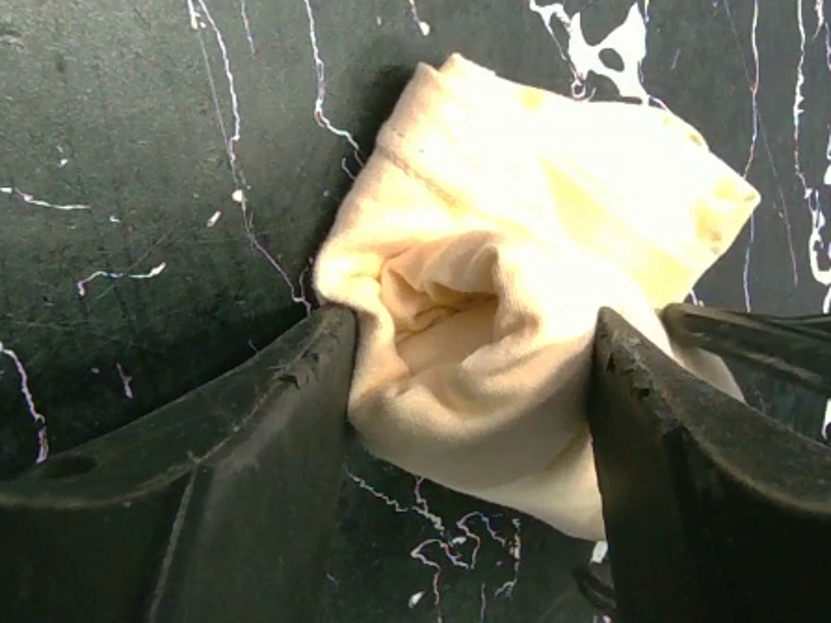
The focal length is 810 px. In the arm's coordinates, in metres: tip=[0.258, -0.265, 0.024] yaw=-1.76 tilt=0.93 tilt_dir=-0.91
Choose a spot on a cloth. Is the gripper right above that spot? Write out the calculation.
Cloth: pixel (541, 207)
Where the gripper would land: (463, 320)
Error right in the picture ≈ 0.019 m
Error up in the picture ≈ 0.019 m
Picture right, in the arm's axes = (cos(yaw), sin(yaw)) = (cos(-1.76), sin(-1.76)) = (-0.188, -0.982)
Picture up, in the arm's axes = (-sin(yaw), cos(yaw)) = (0.982, -0.188)
Move = error right × picture right + error up × picture up = 0.019 × (-0.188, -0.982) + 0.019 × (0.982, -0.188) = (0.015, -0.022) m
Target = tip + move = (0.258, -0.265) + (0.015, -0.022) = (0.273, -0.287) m
Distance to move = √(0.015² + (-0.022)²) = 0.027 m
Lined up (within 0.02 m)? 0.027 ≥ 0.02, so no
